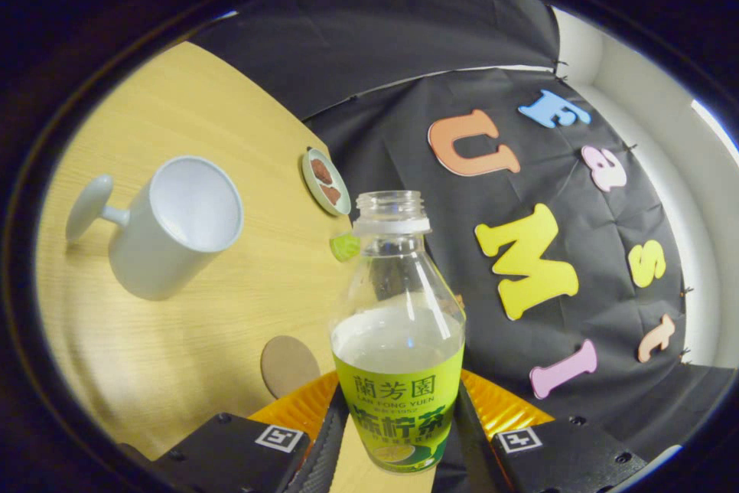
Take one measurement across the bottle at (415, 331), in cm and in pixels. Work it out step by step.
Physical span ≈ 6.0 cm
Edges: (330, 331), (463, 331)
Apparent span = 463 - 330 = 133 px
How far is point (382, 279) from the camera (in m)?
0.10
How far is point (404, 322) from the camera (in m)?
0.10
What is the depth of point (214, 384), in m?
0.16
